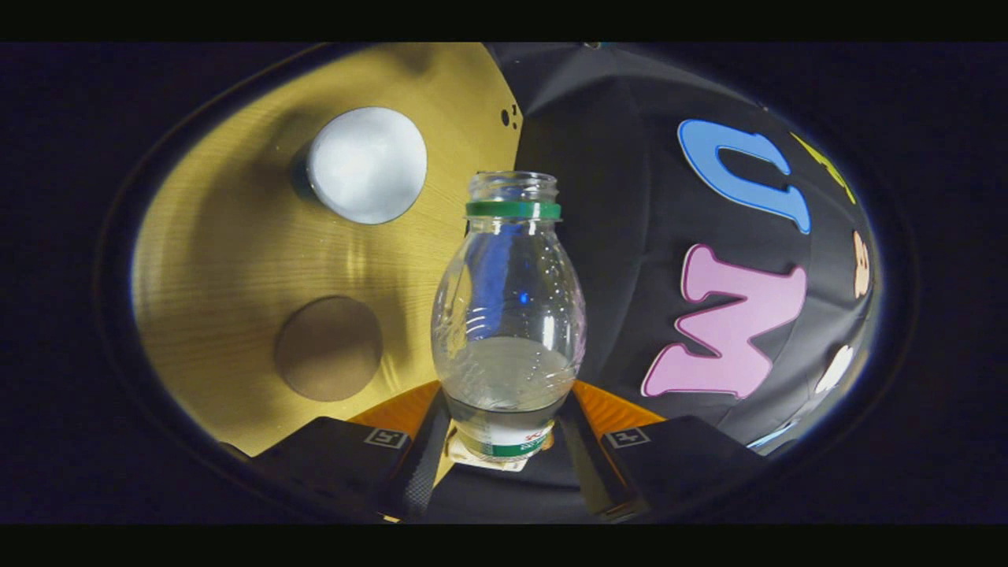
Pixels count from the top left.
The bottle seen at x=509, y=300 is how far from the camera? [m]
I'd estimate 0.088 m.
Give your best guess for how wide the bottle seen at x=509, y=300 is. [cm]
Best guess: 6.4 cm.
